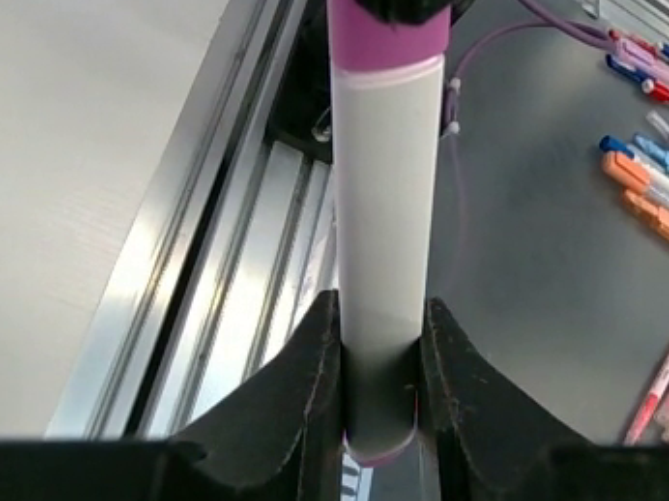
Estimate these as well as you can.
The spot at 478,422 lies at roughly 83 mm from the camera.
A straight line from the spot at 538,442 to the spot at 62,304 would be 359 mm long.
The Euclidean distance from the spot at 478,422 to the spot at 331,434 measures 26 mm.
